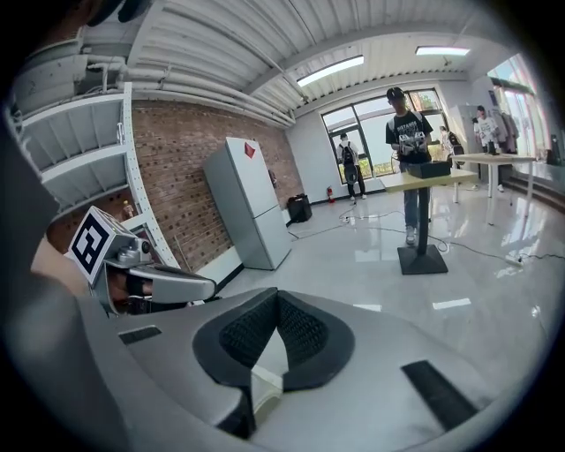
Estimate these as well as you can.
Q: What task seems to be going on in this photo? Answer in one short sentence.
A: People seem to be setting up or testing robot grippers in a large room.
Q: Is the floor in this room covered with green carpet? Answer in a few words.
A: No, it's shiny and pale.
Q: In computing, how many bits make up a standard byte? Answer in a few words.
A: Eight bits
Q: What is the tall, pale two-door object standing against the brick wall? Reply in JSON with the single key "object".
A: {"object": "refrigerator"}
Q: how far between the spot at (312, 190) and the grey refrigerator located at (246, 212)
I need it in m. Number only.
A: 2.85
